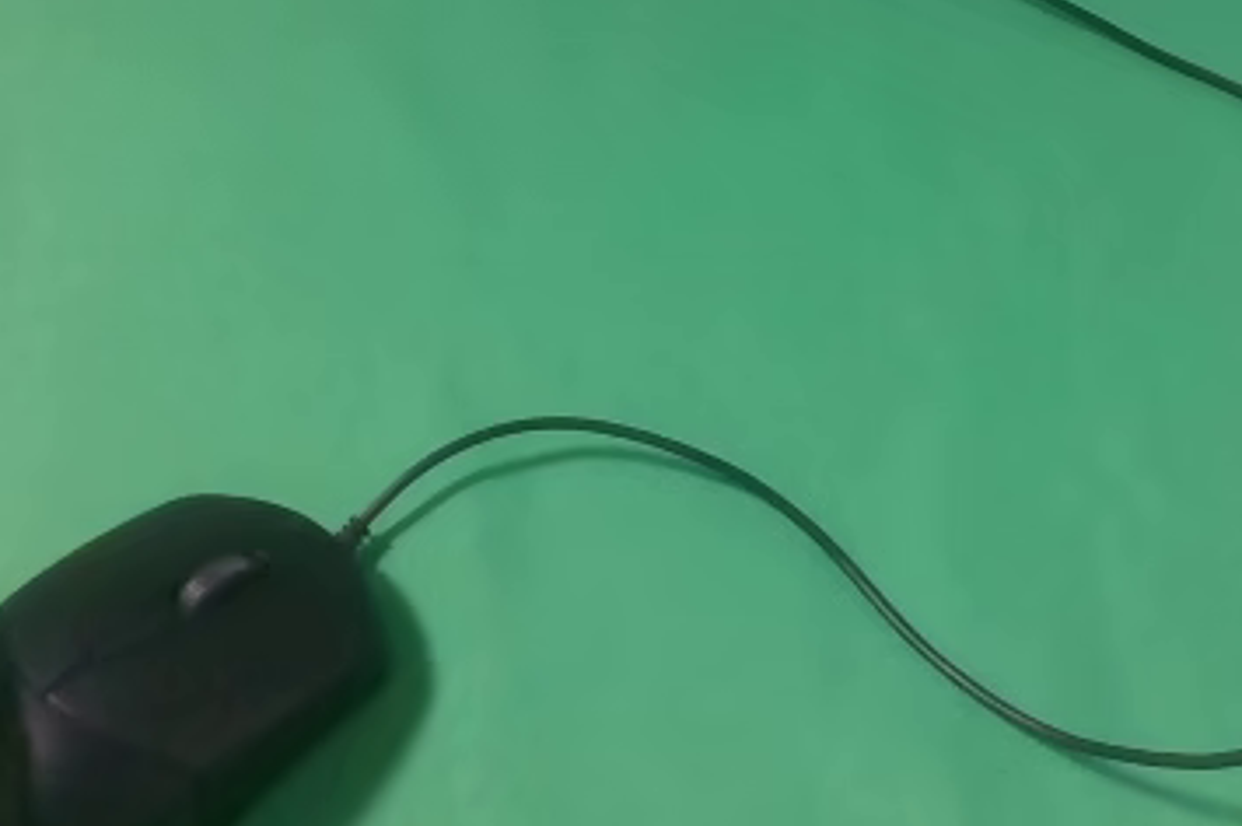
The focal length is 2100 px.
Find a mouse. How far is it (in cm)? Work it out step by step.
Position in the image: (201, 638)
Edges: (25, 584), (244, 806)
Apparent span = sqrt((244 - 25)**2 + (806 - 584)**2) = 312 px
Real span ~ 5.9 cm
Depth = focal length * real span / apparent span = 2100 * 5.9 / 312 = 39.7 cm
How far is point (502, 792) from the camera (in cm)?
39.0
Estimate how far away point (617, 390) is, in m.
0.451
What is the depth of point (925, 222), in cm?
47.6
